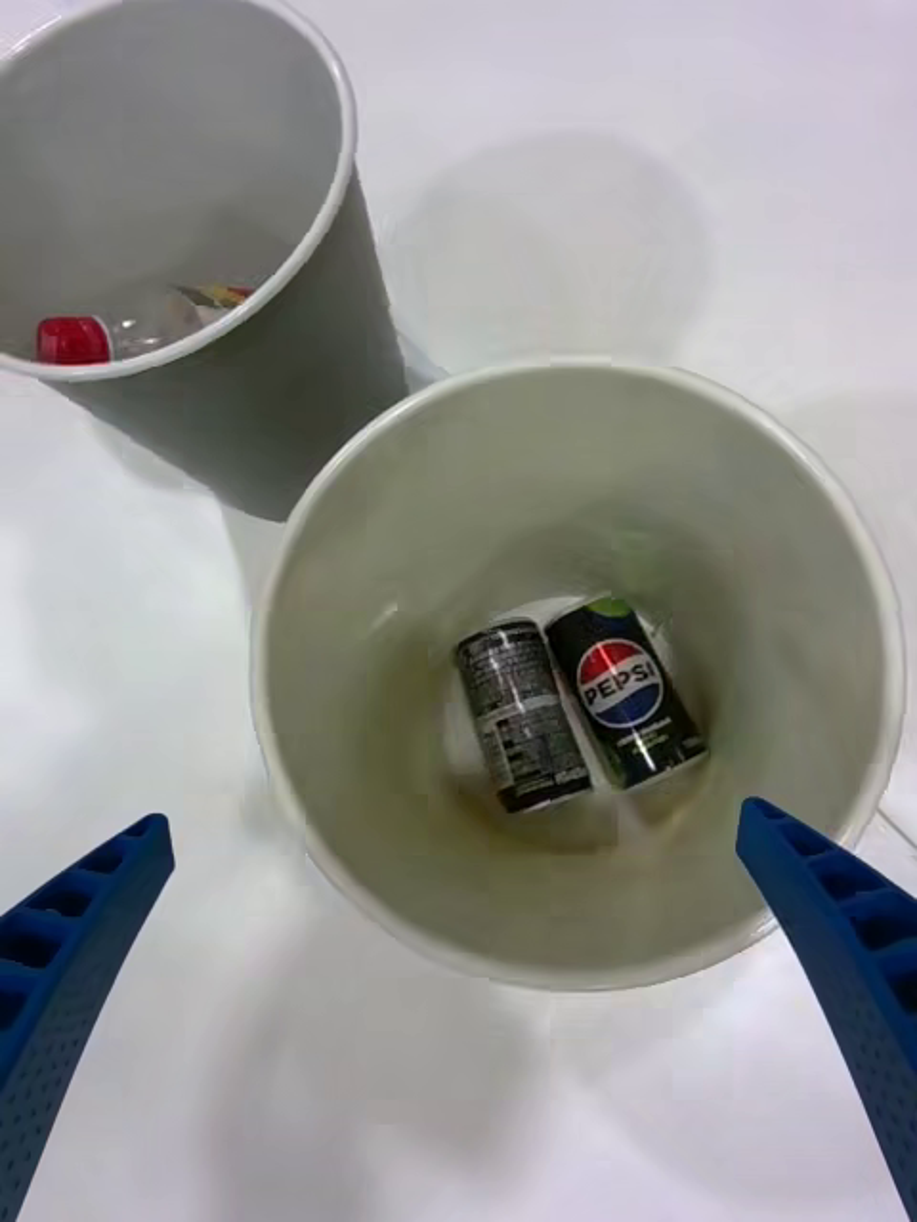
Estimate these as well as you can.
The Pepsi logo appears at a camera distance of 399 millimeters.
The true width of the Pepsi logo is 44 millimeters.
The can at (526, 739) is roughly 47 millimeters across.
